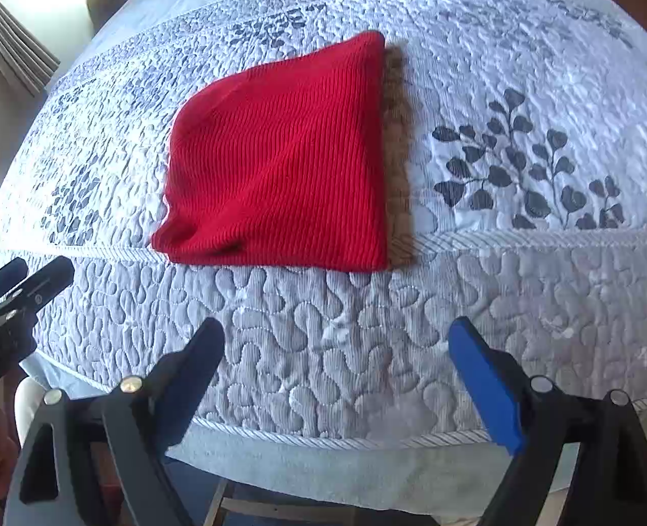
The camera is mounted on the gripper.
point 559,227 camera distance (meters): 0.200
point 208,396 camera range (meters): 0.233
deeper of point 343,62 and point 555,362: point 343,62
